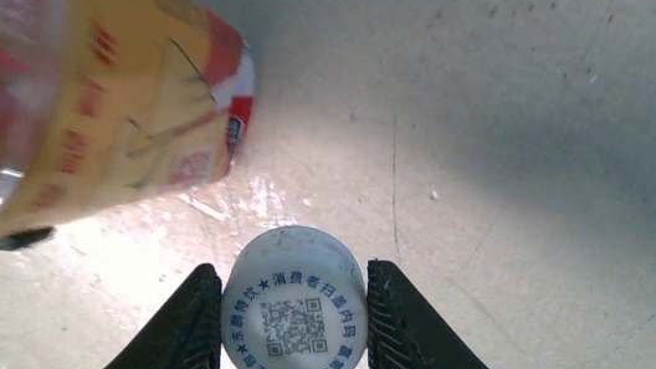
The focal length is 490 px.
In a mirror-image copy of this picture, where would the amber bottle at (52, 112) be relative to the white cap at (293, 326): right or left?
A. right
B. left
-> A. right
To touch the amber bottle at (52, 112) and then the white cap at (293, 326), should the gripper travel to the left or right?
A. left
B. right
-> B. right
